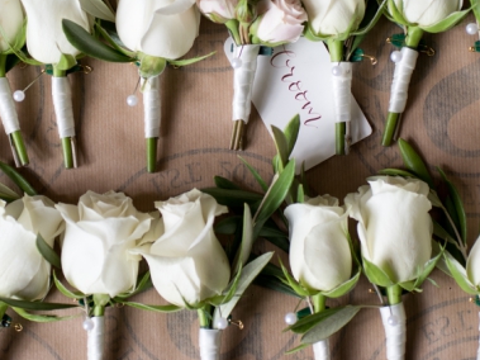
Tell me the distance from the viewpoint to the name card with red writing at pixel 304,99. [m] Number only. 0.37
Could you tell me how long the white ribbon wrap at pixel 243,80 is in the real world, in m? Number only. 0.03
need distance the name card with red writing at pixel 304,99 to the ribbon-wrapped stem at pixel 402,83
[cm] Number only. 4
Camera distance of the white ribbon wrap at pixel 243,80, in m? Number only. 0.36
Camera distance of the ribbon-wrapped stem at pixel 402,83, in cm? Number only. 36
